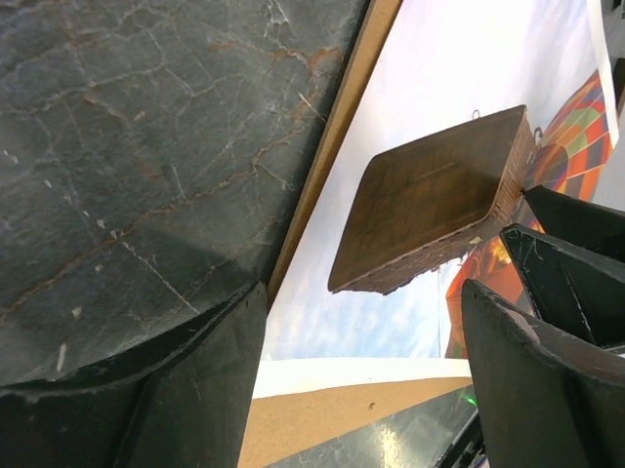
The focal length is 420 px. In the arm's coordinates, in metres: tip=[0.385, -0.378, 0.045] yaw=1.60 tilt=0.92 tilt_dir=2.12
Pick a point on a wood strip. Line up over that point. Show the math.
Wood strip: pixel (356, 65)
Where the gripper would land: (308, 261)
Offset right in the image ≈ 0.027 m
Offset up in the image ≈ 0.070 m
Image right, in the arm's axes = (cos(yaw), sin(yaw)) = (cos(1.60), sin(1.60)) = (-0.029, 1.000)
Image up, in the arm's axes = (-sin(yaw), cos(yaw)) = (-1.000, -0.029)
Move = offset right × image right + offset up × image up = 0.027 × (-0.029, 1.000) + 0.070 × (-1.000, -0.029) = (-0.071, 0.025) m
Goal = tip + move = (0.385, -0.378) + (-0.071, 0.025) = (0.314, -0.353) m
Distance to move = √((-0.071)² + 0.025²) = 0.075 m
Lined up already (within 0.02 m)? 0.075 ≥ 0.02, so no
